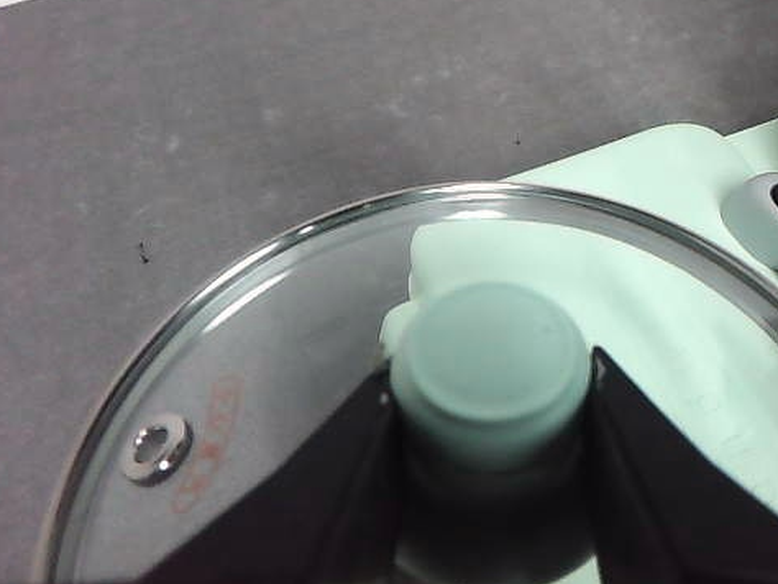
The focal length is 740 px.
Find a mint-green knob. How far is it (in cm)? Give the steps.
Pixel: (489, 374)
Edges: (405, 327), (569, 421)
Size in pixels = √((569 - 405)² + (421 - 327)²) = 189 px
Actual size ≈ 2.5 cm
Depth = focal length × actual size / size in pixels = 740 × 2.5 / 189 = 9.8 cm
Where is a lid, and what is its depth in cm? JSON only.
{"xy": [268, 350], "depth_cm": 16.0}
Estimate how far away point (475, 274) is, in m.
0.174
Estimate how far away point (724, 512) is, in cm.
7.5
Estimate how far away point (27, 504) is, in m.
0.350
